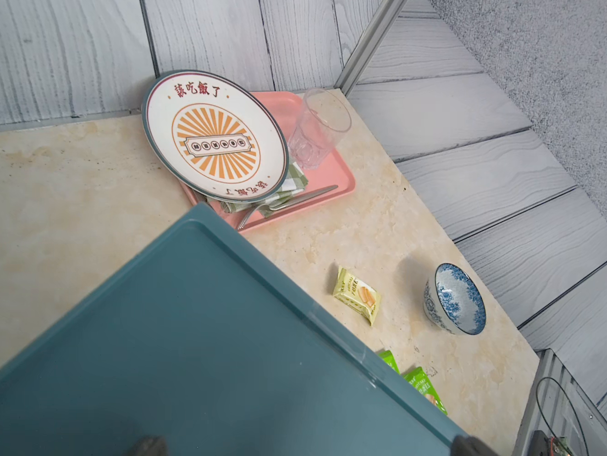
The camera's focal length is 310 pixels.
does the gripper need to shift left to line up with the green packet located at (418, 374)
No
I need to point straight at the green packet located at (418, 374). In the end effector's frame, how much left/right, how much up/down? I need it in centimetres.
It's 17.2 centimetres right and 23.3 centimetres down.
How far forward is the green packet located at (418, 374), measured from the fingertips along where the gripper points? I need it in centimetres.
26.2 centimetres from the fingertips.
